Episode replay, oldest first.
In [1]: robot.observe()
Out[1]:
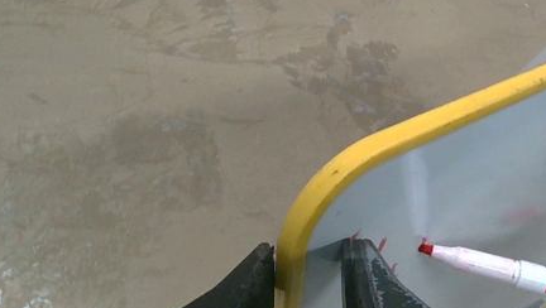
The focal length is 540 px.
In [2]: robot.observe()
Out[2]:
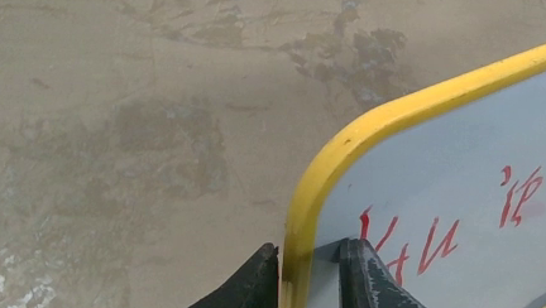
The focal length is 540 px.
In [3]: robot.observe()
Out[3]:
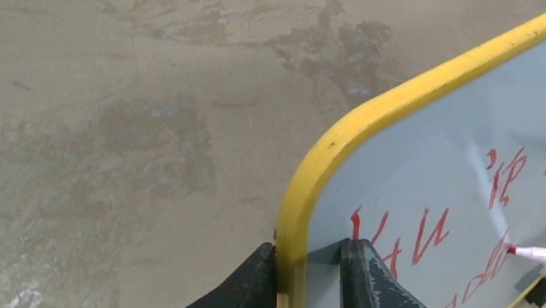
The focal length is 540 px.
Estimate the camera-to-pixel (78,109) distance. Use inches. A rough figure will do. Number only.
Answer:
16
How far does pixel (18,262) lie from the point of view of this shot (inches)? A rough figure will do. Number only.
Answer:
14
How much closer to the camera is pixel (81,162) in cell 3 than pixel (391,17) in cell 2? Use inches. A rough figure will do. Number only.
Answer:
5
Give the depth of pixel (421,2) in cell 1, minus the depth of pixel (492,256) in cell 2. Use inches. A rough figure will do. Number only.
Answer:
13
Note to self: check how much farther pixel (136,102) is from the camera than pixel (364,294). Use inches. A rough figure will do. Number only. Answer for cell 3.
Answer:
12
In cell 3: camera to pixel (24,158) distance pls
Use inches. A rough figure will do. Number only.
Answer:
15
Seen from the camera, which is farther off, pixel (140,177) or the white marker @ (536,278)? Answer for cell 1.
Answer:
pixel (140,177)
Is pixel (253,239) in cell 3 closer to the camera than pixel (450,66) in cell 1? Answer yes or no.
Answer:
Yes
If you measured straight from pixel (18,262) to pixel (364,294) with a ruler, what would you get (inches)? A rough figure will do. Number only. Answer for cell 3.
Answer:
12
